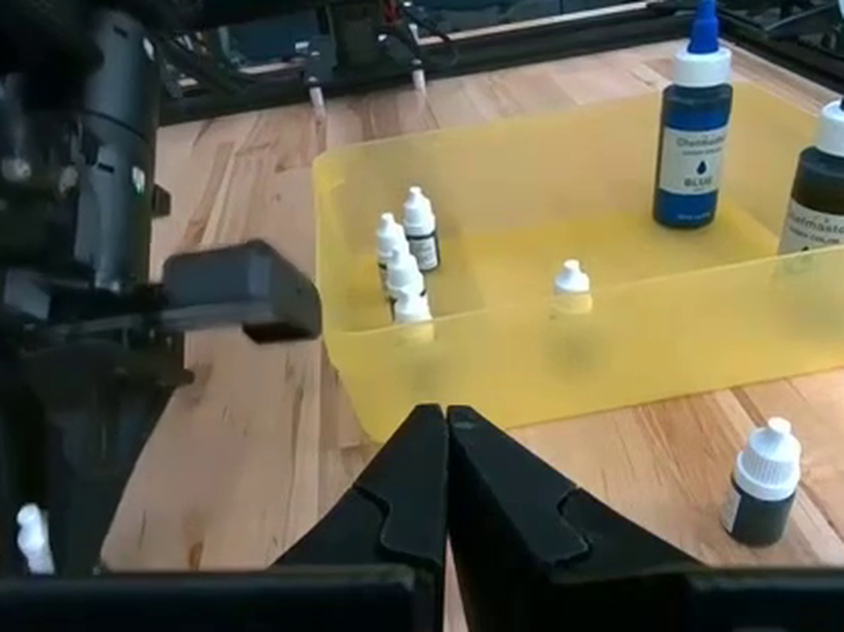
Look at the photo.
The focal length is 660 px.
(1) Must the tall blue bottle go left or right to be in the horizontal centre of the picture?
Solution: left
(2) If the goal is to close the gap to the tall blue bottle, should the gripper travel up or down in the image?
Solution: up
